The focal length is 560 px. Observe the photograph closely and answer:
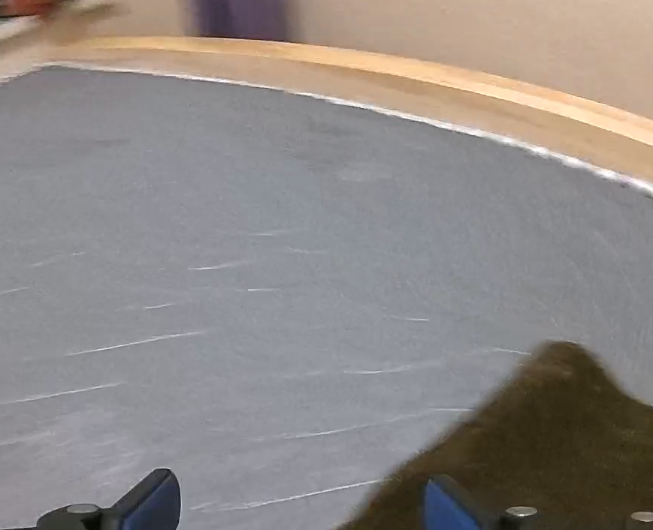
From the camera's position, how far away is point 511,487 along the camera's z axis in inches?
7.87

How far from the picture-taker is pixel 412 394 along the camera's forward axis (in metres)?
0.250

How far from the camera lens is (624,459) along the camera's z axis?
8.06 inches

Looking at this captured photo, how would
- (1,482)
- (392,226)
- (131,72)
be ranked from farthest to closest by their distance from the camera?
(131,72)
(392,226)
(1,482)

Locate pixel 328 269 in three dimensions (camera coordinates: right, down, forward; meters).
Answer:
(0.001, 0.002, 0.337)

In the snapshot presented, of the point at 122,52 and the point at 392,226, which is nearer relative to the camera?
the point at 392,226

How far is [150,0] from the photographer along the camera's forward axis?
1.327 metres

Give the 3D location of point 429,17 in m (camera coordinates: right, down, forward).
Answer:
(0.194, -0.477, 0.982)

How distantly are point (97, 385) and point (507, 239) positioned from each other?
0.265m

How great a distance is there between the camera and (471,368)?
0.262m

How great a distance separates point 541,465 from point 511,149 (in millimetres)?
337

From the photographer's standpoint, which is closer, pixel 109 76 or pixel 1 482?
pixel 1 482

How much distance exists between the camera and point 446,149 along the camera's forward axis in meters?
0.478

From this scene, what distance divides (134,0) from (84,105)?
2.509ft

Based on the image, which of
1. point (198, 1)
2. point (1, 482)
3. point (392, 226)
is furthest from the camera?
point (198, 1)

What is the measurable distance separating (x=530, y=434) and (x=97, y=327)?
0.240 m

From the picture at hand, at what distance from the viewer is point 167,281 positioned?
33.9 cm

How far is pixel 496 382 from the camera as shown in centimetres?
25.3

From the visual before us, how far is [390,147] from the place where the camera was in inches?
19.16

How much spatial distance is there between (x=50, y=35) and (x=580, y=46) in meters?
1.178

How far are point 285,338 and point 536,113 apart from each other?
34.0 centimetres

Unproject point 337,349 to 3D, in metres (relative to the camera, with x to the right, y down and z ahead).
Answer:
(0.005, 0.042, 0.278)
